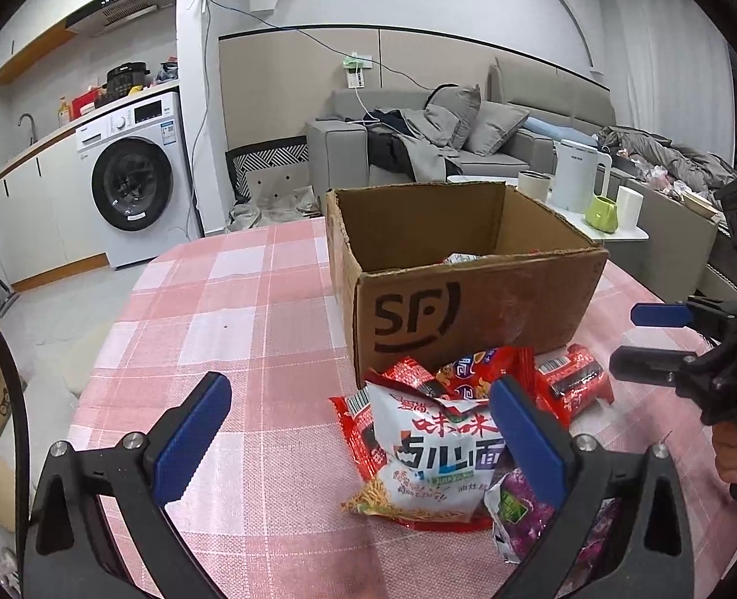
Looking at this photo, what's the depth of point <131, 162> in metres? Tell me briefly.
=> Approximately 1.34m.
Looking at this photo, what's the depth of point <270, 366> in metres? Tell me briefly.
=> Approximately 0.30m.
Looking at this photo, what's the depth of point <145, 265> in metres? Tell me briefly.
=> Approximately 1.71m.
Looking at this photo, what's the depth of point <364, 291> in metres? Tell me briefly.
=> Approximately 0.20m.
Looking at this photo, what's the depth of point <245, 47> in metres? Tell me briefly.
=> Approximately 1.70m.
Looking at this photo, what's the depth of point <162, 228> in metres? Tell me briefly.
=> Approximately 1.65m.
